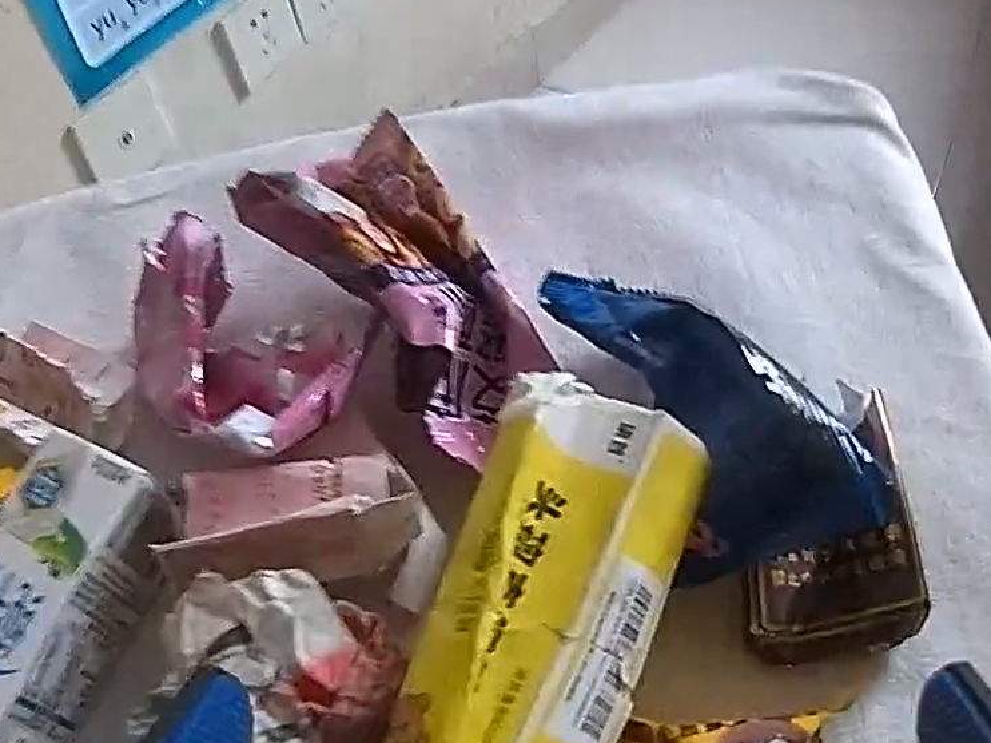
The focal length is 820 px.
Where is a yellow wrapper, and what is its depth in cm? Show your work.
Pixel: (536, 636)
Endpoints: (438, 595), (639, 672)
Size in the image = sqrt((639 - 438)^2 + (672 - 595)^2) = 215 px
Physical size ≈ 4.8 cm
Distance from the camera = focal length * physical size / size in the image = 820 * 4.8 / 215 = 18.3 cm
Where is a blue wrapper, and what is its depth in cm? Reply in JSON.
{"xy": [795, 479], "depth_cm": 20.8}
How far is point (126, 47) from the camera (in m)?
0.540
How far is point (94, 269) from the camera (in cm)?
33.1
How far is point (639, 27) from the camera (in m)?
1.227
